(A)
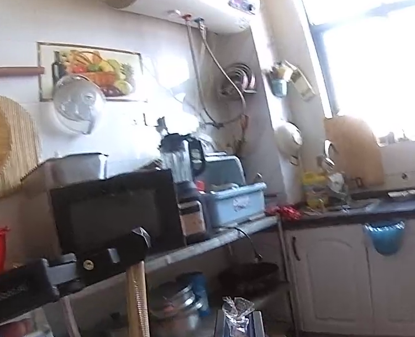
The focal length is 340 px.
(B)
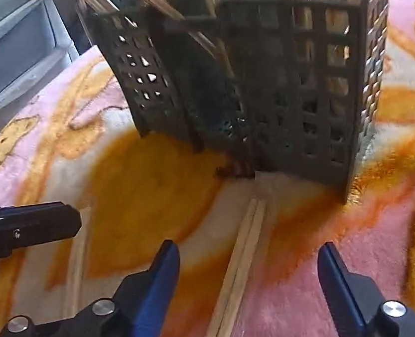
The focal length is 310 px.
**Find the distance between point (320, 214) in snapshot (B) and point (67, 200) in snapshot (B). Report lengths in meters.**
Somewhere around 0.19m.

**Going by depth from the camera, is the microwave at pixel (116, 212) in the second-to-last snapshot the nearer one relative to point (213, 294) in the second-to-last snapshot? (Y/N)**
Y

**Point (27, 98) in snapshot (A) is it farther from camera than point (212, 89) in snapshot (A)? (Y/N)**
N

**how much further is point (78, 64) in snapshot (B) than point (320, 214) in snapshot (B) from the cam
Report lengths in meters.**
0.29m.

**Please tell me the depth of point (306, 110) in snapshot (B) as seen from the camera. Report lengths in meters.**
That's 0.14m.

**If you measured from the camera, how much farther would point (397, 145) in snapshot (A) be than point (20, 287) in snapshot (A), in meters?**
Just about 1.71m.

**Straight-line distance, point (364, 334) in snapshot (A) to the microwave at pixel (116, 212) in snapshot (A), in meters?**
Estimated: 1.36m.

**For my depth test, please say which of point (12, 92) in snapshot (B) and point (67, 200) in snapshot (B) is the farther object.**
Point (12, 92) in snapshot (B) is the more distant one.

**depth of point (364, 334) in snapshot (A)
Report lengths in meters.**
About 1.44m from the camera.

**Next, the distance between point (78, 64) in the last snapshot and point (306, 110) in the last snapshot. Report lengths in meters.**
It's about 0.43m.

